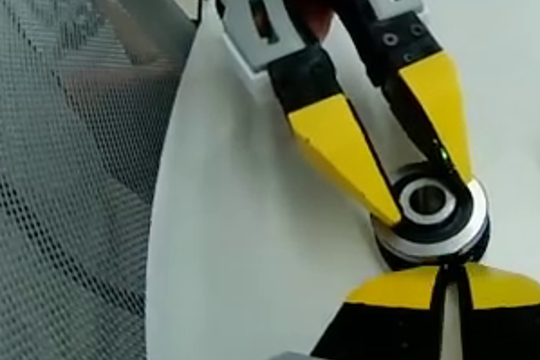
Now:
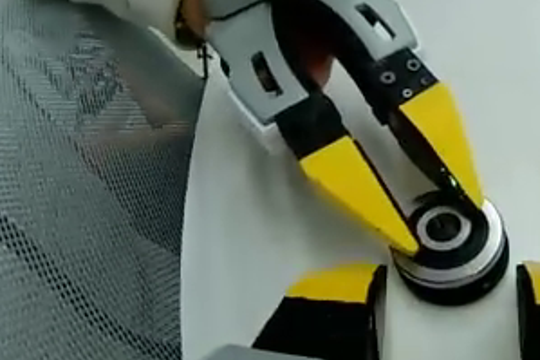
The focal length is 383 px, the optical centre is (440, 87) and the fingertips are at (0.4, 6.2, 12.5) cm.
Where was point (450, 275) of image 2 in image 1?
[429, 250]
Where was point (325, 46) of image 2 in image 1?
out of view
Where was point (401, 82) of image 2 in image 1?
[404, 45]
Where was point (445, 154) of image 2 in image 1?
[439, 126]
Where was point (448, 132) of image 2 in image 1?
[446, 104]
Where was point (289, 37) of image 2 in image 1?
out of view
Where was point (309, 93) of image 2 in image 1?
[306, 44]
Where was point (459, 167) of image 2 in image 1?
[452, 141]
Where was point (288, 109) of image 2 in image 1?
[281, 58]
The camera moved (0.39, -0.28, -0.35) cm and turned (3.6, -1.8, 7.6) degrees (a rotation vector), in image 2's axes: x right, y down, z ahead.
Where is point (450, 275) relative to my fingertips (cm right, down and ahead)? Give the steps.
Match in image 1: (429, 250)
Lens distortion: too large to triangulate
Depth by eye ≈ 11.6 cm
Right of the camera ≈ 0.3 cm
Down from the camera ≈ 6.2 cm
Offset = (right, down, depth) − fingertips = (0.3, 6.2, 11.6) − (0.4, 6.2, 12.5) = (-0.1, 0.0, -0.9) cm
If I closed now, would that point be between the fingertips? yes
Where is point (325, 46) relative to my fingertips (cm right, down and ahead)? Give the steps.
Match in image 1: out of view, so can't triangulate
Depth by eye ≈ 16.9 cm
Right of the camera ≈ -5.2 cm
Down from the camera ≈ -1.9 cm
Offset = (right, down, depth) − fingertips = (-5.2, -1.9, 16.9) − (0.4, 6.2, 12.5) = (-5.6, -8.1, 4.4) cm
If I closed now, would that point be between the fingertips? no
